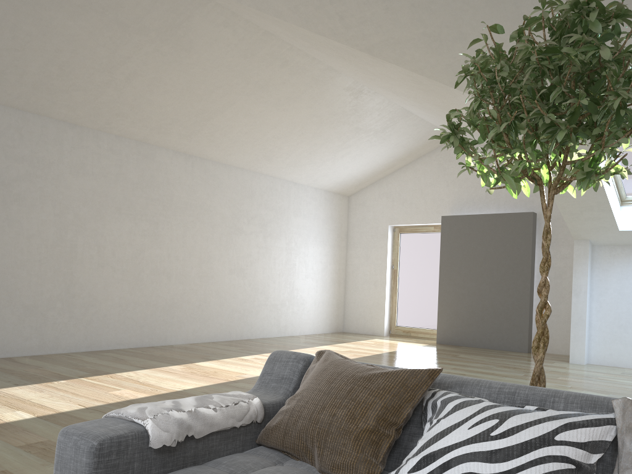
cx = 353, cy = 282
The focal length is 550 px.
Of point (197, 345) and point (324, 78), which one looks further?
point (197, 345)

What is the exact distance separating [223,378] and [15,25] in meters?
3.78

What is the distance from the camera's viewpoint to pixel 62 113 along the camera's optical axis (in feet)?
20.9

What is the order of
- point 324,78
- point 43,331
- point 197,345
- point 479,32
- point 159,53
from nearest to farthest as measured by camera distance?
point 479,32
point 159,53
point 43,331
point 324,78
point 197,345

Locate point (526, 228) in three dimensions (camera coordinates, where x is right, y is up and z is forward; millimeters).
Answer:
(2748, 858, 8741)

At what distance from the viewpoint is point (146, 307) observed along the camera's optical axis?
749 cm

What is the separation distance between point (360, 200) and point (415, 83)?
5.22m

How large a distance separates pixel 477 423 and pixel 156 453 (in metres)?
0.89

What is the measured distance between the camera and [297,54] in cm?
646

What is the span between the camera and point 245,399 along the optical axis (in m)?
1.86

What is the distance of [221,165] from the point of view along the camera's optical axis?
8486mm

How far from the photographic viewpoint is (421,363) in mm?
6957

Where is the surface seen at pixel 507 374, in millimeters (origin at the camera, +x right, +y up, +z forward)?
(1788, -1069, 6371)

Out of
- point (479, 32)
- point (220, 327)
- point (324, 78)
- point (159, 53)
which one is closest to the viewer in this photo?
point (479, 32)

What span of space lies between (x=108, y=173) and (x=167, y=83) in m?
1.48

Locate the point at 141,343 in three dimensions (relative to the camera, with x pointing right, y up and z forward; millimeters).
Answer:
(-2891, -828, 7438)

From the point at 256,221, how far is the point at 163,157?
1.94 meters

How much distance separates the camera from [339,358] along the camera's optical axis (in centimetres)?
187

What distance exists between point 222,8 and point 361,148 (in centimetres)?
406

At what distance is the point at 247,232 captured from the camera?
29.4ft

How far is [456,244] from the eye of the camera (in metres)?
9.44

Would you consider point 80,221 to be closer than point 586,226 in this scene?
Yes

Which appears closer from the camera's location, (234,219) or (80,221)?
(80,221)
